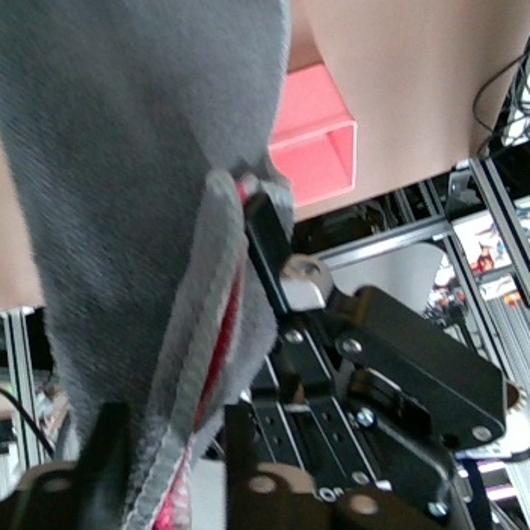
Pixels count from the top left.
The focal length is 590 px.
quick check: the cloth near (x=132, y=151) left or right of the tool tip Left
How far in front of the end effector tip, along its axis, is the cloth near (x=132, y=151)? 26 mm
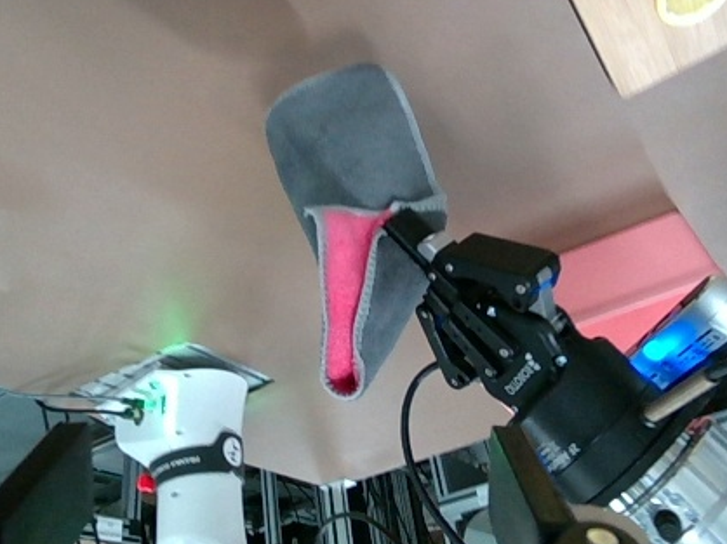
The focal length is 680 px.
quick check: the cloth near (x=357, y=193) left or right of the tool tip Right
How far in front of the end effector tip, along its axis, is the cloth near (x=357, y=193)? 326 mm
